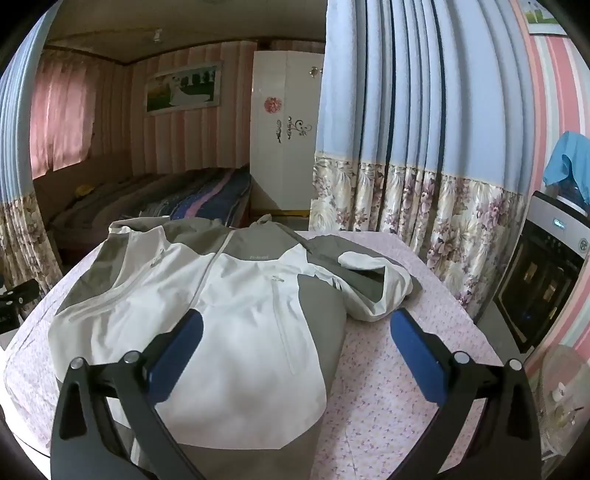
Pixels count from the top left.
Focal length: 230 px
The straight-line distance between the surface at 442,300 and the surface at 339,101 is 58.1 centimeters.
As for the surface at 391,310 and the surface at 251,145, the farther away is the surface at 251,145.
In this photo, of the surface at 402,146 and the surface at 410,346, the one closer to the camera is the surface at 410,346.
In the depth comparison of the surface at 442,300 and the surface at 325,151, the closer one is the surface at 442,300.
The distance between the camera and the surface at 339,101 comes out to 55.5 centimeters.
